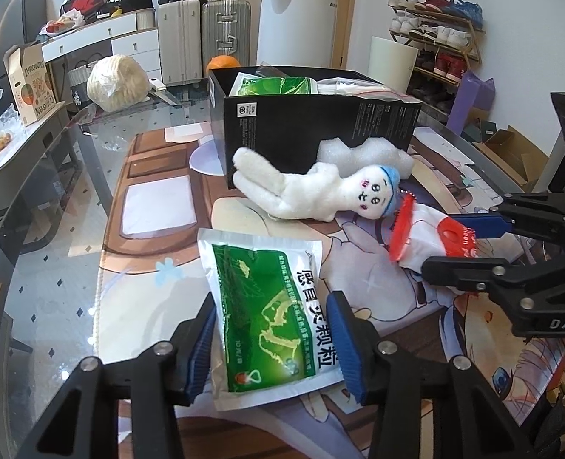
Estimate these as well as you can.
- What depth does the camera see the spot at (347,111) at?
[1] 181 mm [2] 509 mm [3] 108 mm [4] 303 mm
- 1
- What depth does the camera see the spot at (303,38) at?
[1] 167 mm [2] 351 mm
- 2
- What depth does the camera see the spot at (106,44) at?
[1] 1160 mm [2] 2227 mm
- 1
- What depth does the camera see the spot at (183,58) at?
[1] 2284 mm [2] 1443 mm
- 2
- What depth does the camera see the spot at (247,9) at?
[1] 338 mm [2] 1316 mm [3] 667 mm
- 2
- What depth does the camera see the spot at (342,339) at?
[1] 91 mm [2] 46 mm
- 1
